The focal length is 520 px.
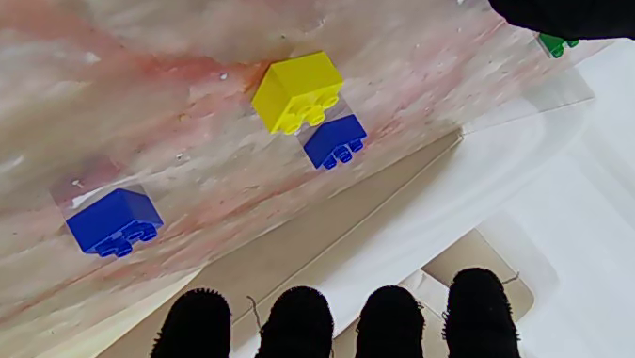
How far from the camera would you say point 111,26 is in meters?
0.168

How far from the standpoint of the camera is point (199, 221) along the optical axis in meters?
0.398

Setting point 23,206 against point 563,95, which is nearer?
point 23,206

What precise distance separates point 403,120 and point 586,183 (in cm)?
37.1

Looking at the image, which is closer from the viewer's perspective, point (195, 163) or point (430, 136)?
point (195, 163)

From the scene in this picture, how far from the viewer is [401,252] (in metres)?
0.591

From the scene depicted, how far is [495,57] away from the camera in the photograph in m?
0.452

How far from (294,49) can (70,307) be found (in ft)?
0.982

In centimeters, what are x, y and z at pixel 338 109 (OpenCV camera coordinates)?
(1.5, -4.5, 34.3)

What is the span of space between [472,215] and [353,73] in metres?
0.383

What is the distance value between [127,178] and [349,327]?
13.76 inches

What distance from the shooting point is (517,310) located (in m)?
0.587

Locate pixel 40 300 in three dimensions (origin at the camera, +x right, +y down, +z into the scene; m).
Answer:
(-0.182, 0.082, 0.362)

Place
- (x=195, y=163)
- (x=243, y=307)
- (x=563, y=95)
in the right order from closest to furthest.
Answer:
(x=195, y=163) < (x=243, y=307) < (x=563, y=95)

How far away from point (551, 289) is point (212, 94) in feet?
1.743

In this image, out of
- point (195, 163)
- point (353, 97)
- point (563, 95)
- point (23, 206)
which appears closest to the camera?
point (23, 206)

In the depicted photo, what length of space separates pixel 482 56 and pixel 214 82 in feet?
0.887

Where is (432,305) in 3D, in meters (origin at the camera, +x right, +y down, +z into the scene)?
(0.134, 0.147, 0.578)

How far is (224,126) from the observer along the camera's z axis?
0.892 ft

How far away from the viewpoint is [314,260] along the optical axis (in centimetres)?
56.8

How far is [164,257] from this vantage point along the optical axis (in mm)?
434

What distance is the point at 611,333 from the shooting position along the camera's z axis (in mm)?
594

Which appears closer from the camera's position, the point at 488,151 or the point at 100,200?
the point at 100,200
